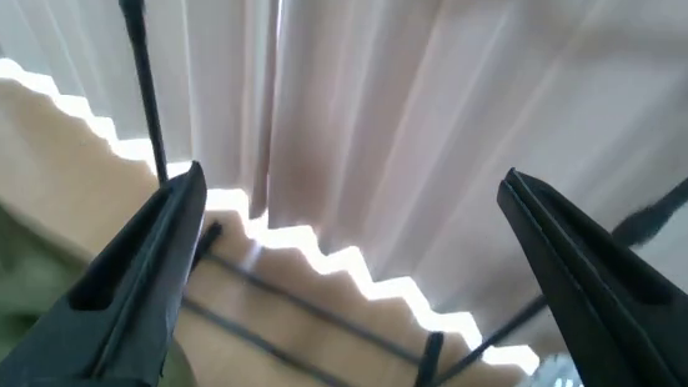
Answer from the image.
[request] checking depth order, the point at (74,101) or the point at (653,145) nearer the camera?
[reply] the point at (653,145)
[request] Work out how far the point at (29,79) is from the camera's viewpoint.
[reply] 1271 mm
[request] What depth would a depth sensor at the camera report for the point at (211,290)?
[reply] 1102 mm
